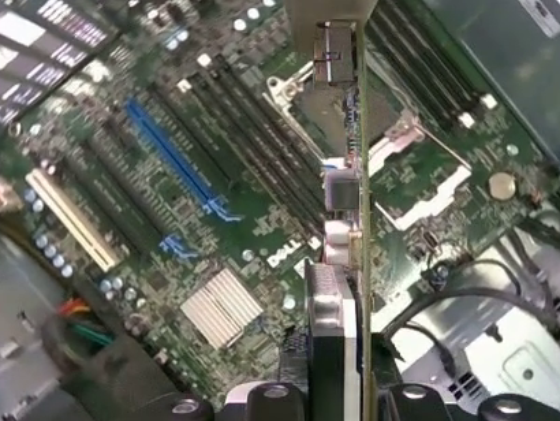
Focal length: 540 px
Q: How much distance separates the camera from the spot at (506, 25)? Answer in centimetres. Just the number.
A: 29.9
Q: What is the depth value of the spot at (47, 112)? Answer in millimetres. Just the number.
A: 390
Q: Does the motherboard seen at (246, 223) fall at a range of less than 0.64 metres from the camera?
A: yes
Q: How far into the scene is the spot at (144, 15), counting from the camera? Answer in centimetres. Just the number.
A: 38.1
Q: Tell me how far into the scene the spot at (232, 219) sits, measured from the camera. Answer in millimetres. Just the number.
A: 373
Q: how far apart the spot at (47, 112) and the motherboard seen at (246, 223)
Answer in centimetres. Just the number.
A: 16.3
